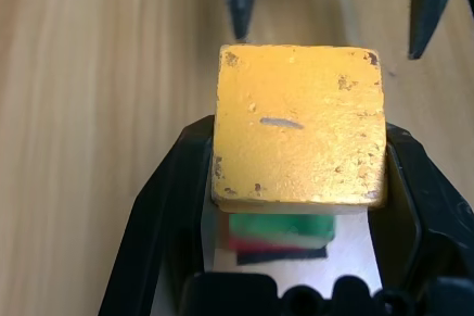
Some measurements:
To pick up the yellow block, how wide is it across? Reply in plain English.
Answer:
About 4.1 centimetres.
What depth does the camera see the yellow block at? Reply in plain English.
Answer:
The depth is 10.1 centimetres.
